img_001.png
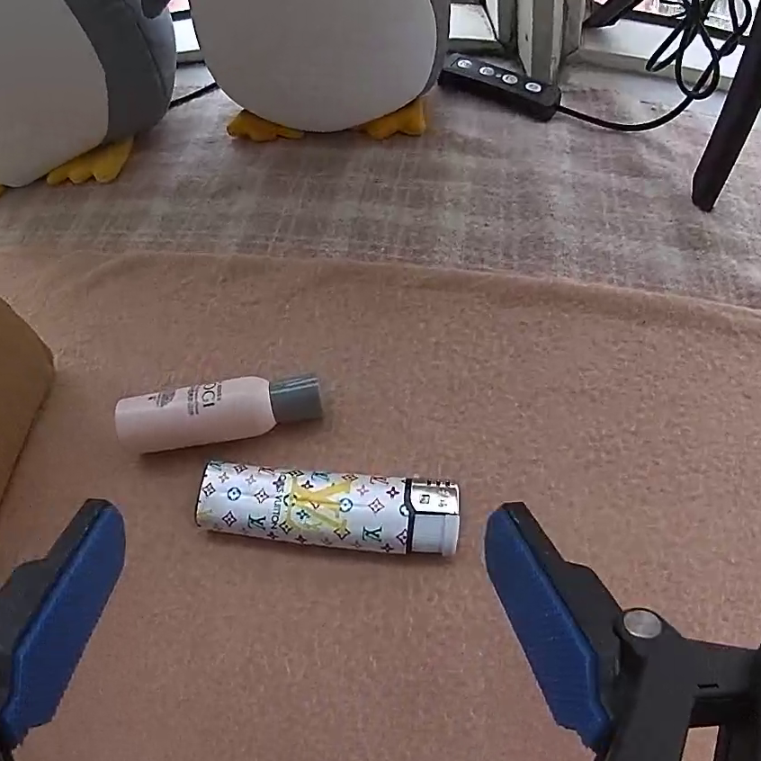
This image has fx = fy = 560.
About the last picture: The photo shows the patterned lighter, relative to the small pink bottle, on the right.
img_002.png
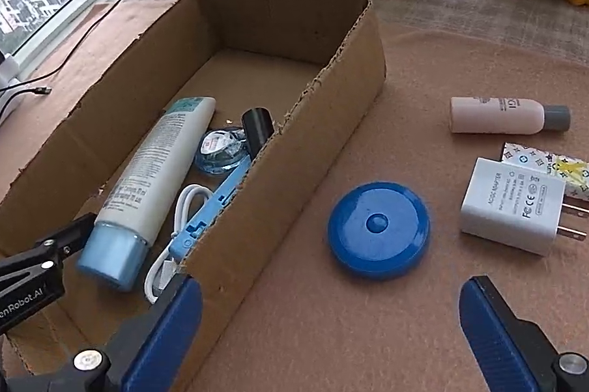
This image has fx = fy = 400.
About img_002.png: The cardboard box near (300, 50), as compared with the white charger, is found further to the left in the image.
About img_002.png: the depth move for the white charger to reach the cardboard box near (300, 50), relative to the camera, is farther
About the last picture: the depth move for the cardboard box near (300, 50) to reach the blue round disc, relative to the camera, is closer
